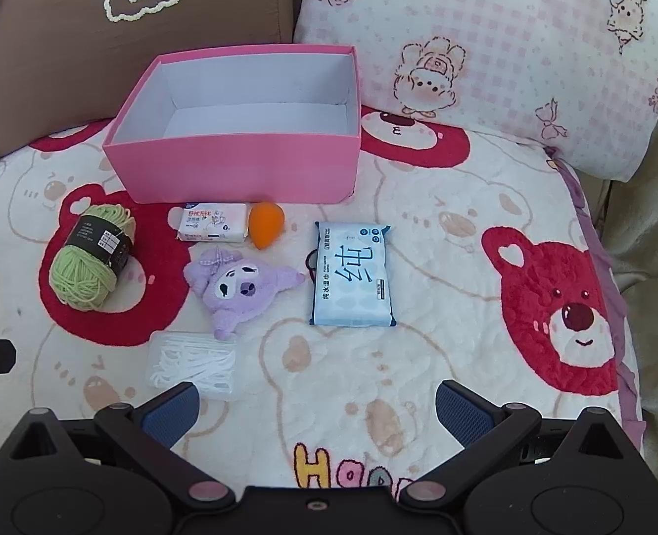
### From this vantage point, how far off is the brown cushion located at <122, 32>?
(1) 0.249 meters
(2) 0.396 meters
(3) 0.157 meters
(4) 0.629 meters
(2)

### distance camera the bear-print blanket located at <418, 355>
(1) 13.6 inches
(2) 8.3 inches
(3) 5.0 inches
(1)

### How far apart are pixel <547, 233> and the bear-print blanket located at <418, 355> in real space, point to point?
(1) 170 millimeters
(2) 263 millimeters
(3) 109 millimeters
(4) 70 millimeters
(2)

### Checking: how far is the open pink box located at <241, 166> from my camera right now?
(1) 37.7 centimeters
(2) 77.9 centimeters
(1)

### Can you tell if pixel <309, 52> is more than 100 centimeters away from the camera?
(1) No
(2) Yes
(1)

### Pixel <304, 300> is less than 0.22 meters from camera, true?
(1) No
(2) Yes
(1)

